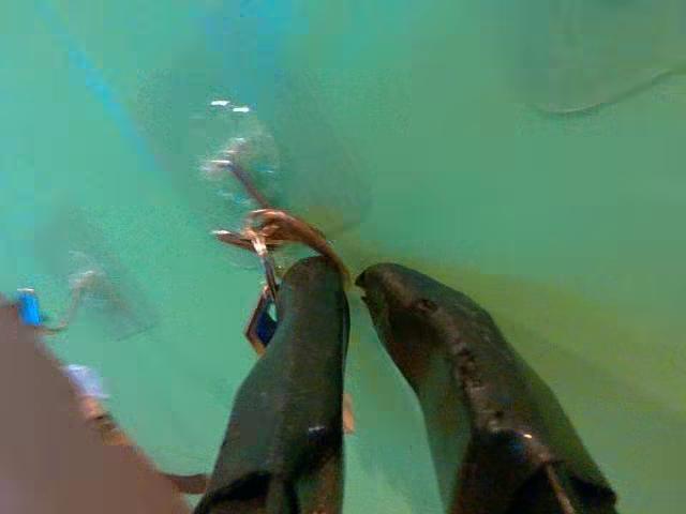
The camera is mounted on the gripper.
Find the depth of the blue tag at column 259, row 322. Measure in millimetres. 116
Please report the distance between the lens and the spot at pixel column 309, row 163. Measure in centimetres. 9.8
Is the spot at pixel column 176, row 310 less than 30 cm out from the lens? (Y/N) Y
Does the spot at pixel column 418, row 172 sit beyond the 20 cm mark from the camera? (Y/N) N
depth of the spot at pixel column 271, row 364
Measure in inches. 2.6
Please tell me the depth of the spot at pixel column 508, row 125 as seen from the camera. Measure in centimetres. 7.5
